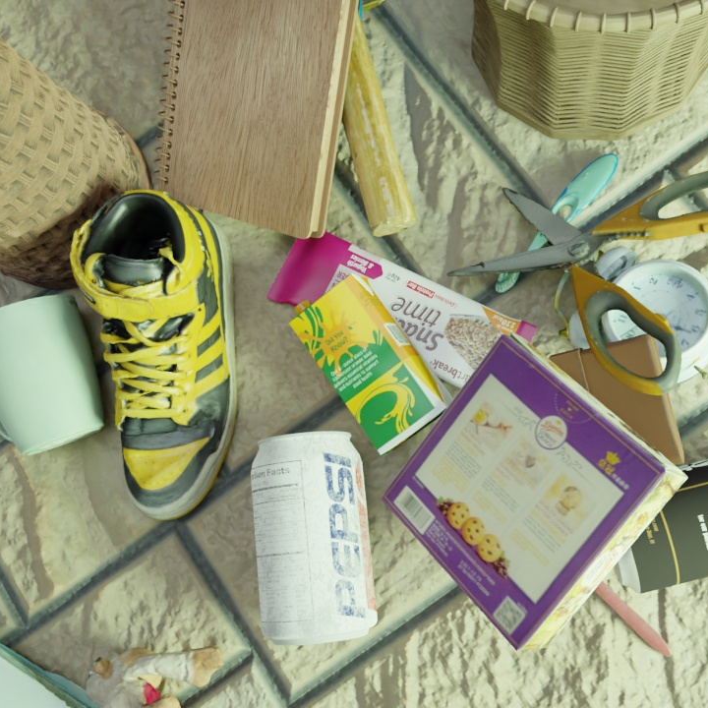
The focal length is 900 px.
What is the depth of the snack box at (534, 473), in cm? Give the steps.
Edge pixels: (603, 405), (456, 584)
Real size across the view ≈ 14.9 cm
Size in the image = √((603 - 456)² + (584 - 405)²) = 232 px
Distance = focal length · real size / size in the image = 900 · 14.9 / 232 = 57.8 cm
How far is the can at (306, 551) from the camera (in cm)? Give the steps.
Edge pixels: (301, 433), (322, 643)
Real size across the view ≈ 14.5 cm
Size in the image = √((322 - 301)² + (643 - 433)²) = 211 px
Distance = focal length · real size / size in the image = 900 · 14.5 / 211 = 61.8 cm
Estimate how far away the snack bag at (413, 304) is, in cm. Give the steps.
Edge pixels: (305, 240), (531, 340)
Real size across the view ≈ 18.5 cm
Size in the image = √((531 - 305)² + (340 - 240)²) = 247 px
Distance = focal length · real size / size in the image = 900 · 18.5 / 247 = 67.4 cm
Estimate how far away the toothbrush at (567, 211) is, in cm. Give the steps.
Edge pixels: (618, 155), (494, 286)
Real size across the view ≈ 13.3 cm
Size in the image = √((618 - 494)² + (286 - 155)²) = 180 px
Distance = focal length · real size / size in the image = 900 · 13.3 / 180 = 66.5 cm
